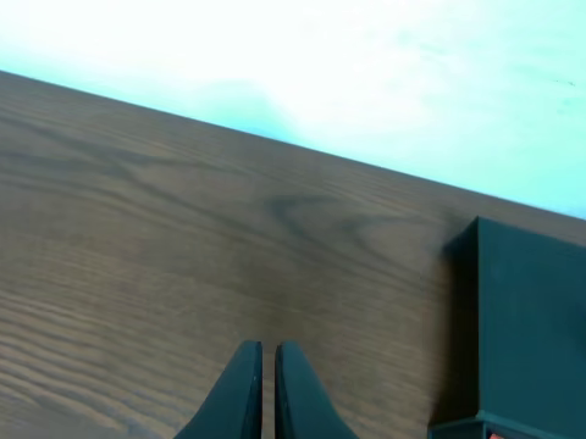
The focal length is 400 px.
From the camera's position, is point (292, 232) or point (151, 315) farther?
point (292, 232)

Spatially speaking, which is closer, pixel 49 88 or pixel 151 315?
pixel 151 315

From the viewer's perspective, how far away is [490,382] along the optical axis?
300 mm

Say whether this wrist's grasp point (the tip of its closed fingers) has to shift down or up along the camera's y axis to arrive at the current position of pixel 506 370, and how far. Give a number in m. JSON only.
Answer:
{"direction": "down", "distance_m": 0.080}

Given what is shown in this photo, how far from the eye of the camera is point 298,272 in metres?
0.41

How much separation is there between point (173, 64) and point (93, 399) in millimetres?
377

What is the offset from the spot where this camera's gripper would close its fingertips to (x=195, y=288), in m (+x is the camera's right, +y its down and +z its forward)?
(-0.089, 0.034, 0.292)

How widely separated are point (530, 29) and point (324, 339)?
1.142 ft

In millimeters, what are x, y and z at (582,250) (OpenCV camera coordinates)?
(268, 29, 382)

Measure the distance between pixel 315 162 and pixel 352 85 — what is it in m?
0.10

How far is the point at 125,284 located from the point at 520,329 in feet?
1.15

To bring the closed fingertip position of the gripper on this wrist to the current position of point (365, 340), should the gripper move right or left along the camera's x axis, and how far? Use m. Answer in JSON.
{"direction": "right", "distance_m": 0.077}

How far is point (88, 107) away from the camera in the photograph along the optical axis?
1.605 feet

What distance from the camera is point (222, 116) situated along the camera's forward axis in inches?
20.67

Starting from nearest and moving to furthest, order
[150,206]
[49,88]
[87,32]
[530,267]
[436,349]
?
[530,267] < [436,349] < [150,206] < [87,32] < [49,88]

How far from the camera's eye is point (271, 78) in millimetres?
469

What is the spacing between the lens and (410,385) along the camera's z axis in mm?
372

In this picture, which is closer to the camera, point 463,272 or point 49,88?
point 463,272

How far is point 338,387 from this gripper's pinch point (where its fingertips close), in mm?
294

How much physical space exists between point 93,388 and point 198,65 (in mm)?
367

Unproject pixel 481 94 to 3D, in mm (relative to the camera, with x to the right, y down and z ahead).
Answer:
(203, -135, 441)

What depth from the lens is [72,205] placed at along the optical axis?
0.41 metres

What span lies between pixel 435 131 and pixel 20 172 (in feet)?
1.59

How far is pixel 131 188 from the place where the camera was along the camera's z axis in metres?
0.44

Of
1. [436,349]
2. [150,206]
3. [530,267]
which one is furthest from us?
[150,206]

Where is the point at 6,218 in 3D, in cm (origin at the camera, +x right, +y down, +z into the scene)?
(-29.9, -0.1, 39.2)

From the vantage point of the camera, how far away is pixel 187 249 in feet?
1.34
